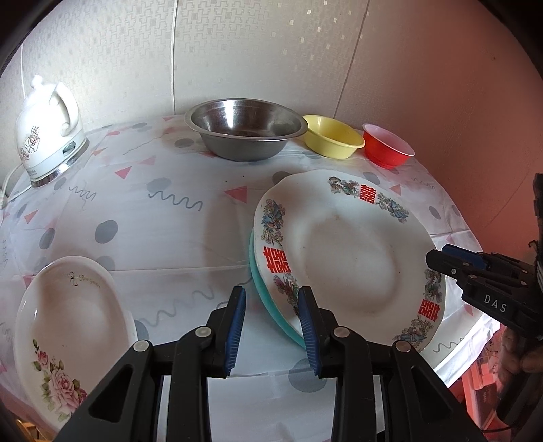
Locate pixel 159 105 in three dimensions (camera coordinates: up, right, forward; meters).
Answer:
(0.278, -0.233, 0.328)

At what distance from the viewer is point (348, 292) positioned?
0.166 m

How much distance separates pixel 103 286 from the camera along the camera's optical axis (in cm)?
12.2

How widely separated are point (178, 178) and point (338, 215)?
0.192 metres

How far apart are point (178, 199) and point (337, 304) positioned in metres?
0.189

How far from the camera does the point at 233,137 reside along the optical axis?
0.682 feet

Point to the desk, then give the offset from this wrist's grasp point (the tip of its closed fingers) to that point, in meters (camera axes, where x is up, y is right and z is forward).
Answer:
(163,218), offset (0.055, -0.108, 0.061)

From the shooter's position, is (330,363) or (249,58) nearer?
(330,363)

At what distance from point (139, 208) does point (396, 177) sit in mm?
405

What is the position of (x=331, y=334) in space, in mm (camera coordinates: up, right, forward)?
(-39, 25, 76)

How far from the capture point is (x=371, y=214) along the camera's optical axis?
0.216 meters

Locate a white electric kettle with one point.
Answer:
[48,133]

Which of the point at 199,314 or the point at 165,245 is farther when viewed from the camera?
the point at 165,245

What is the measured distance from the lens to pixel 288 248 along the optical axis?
0.165m

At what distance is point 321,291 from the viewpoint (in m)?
0.162

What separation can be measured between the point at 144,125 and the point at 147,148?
0.358ft

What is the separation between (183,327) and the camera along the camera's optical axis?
0.135m

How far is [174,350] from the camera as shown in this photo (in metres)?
0.070

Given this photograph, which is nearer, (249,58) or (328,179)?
(328,179)
